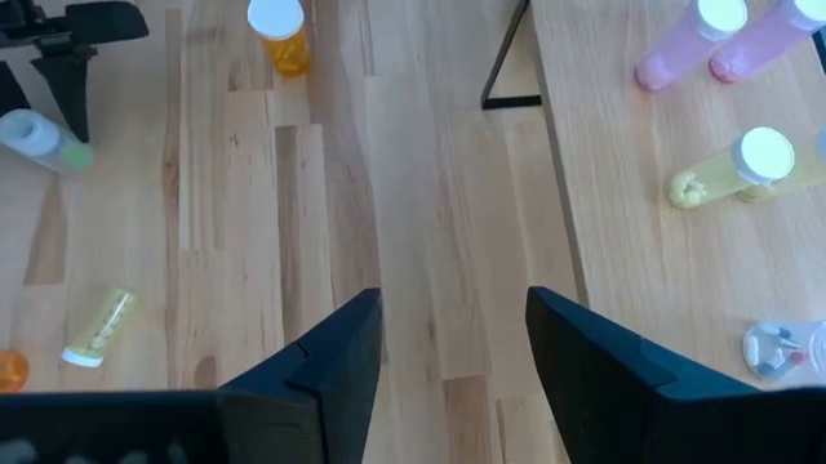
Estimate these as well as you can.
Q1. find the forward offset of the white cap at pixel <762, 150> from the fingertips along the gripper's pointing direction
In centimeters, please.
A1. 10.2 cm

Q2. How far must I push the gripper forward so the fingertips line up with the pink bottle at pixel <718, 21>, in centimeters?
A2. 14.0 cm

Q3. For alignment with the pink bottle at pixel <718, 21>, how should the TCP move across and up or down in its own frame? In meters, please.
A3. Right 0.141 m, then up 0.083 m

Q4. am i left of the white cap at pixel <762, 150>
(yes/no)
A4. Yes

